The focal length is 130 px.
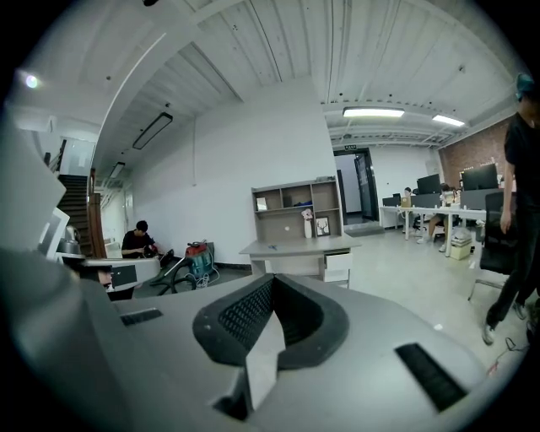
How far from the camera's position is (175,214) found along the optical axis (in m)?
1.976

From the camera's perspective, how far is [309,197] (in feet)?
4.443

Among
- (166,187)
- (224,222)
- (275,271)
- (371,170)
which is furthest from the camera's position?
(371,170)

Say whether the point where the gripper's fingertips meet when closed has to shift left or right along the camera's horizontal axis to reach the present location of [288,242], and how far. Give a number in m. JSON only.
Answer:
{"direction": "right", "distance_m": 0.155}

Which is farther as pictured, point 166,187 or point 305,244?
point 166,187

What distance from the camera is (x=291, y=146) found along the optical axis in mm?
1385

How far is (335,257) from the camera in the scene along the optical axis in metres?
0.872

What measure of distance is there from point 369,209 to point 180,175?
503.5 cm

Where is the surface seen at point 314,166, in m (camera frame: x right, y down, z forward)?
(0.444, -0.512, 1.333)

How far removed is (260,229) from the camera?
1454 mm

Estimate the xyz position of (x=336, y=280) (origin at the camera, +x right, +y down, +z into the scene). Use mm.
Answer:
(525, 573, 944)

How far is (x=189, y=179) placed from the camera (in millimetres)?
1842

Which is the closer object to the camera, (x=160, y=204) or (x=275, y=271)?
(x=275, y=271)

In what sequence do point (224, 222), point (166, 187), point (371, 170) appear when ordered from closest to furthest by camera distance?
point (224, 222)
point (166, 187)
point (371, 170)

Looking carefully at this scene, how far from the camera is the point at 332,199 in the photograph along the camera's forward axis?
1297mm

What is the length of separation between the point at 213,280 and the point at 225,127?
2.098m

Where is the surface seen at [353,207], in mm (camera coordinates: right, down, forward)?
(2624, -163, 3853)

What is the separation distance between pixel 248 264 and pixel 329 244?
3.596 ft

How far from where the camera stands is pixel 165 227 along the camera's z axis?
207.2cm

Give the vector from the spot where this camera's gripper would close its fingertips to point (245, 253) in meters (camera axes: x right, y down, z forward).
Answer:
(-0.240, 0.294, 0.938)

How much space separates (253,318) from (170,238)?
285.1 centimetres

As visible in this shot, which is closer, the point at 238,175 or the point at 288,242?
the point at 288,242

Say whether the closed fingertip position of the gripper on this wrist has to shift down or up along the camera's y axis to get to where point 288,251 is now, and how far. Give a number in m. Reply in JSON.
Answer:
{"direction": "down", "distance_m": 0.257}

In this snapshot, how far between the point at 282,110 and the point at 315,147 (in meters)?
0.689

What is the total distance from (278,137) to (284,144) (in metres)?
0.123

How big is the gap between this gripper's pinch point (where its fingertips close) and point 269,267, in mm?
1535

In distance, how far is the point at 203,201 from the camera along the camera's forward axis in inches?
69.62
